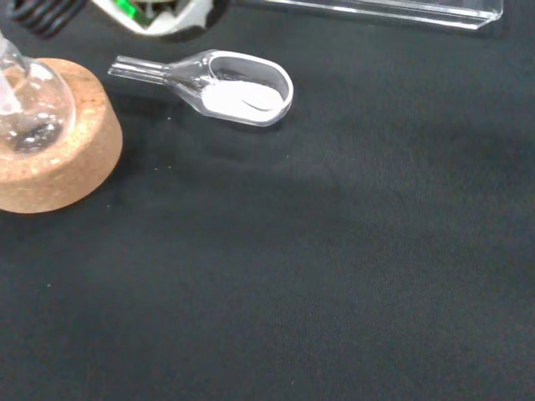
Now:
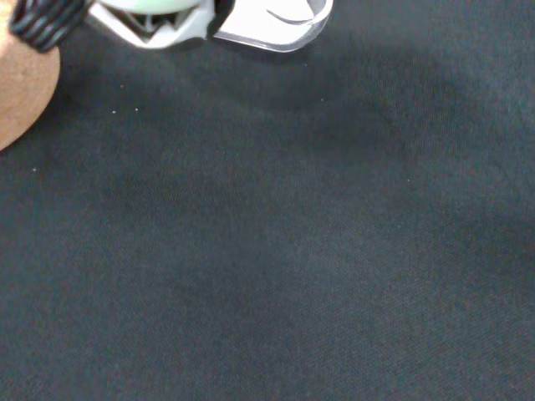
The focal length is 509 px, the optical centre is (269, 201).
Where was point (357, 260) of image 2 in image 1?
[303, 257]
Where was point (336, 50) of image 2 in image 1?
[299, 123]
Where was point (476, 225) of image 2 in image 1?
[380, 234]
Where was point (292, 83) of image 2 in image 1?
[268, 146]
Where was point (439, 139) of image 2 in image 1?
[362, 180]
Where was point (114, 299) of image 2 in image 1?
[156, 281]
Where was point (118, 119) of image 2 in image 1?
[159, 174]
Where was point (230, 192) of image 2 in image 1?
[226, 217]
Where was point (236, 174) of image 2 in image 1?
[230, 205]
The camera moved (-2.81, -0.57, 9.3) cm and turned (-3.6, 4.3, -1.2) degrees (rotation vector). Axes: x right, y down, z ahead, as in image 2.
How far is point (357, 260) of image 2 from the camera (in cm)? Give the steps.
Match in image 1: (303, 257)
Lens distortion: small
With the camera's turn undone = (303, 257) rotated by (3.6, -4.3, 1.2) degrees = (264, 225)
Parallax in x = 264 − 357 = -93 px
Pixels from centre = 264 − 269 = -5 px
Depth = (focal length × move right − pixels from centre × move ahead) / parallax = (509 × (-2.81) − (-5) × 9.3) / (-93) = (-1430.29 − (-46.5)) / (-93) = -1383.79 / (-93) = 14.9 cm
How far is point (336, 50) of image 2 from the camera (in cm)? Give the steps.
Match in image 1: (299, 123)
Lens distortion: small
With the camera's turn undone = (299, 123) rotated by (3.6, -4.3, 1.2) degrees = (263, 90)
Parallax in x = 263 − 336 = -73 px
Pixels from centre = 263 − 269 = -6 px
Depth = (focal length × move right − pixels from centre × move ahead) / parallax = (509 × (-2.81) − (-6) × 9.3) / (-73) = (-1430.29 − (-55.8)) / (-73) = -1374.49 / (-73) = 18.8 cm
